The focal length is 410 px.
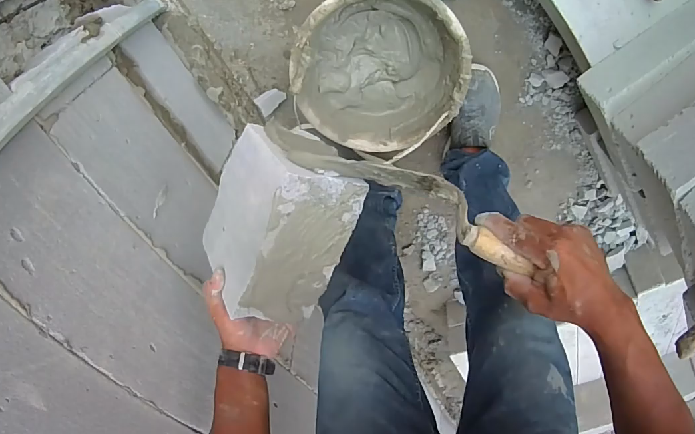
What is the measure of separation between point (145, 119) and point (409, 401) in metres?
0.594

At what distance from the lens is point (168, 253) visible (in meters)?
0.556

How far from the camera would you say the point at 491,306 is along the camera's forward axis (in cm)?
56.7

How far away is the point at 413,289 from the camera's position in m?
1.230

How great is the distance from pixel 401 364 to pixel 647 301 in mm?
876

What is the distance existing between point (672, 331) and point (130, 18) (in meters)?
1.722

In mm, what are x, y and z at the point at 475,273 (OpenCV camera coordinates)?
(213, 92, 650)

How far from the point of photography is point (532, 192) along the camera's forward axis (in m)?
0.959

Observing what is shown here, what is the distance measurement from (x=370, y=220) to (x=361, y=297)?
204 mm

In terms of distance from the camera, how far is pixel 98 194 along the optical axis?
0.461 metres

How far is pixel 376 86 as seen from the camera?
0.704 metres

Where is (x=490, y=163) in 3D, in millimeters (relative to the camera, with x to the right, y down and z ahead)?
(279, -104, 760)

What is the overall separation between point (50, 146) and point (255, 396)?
40.7 cm

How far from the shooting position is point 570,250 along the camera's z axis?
1.065ft

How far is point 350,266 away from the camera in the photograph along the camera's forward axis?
0.770 meters

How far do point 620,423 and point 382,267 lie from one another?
0.489 m

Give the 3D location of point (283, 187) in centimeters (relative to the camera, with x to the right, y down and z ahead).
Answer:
(-5.8, -2.7, 37.2)

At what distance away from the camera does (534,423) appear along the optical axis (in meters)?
0.431
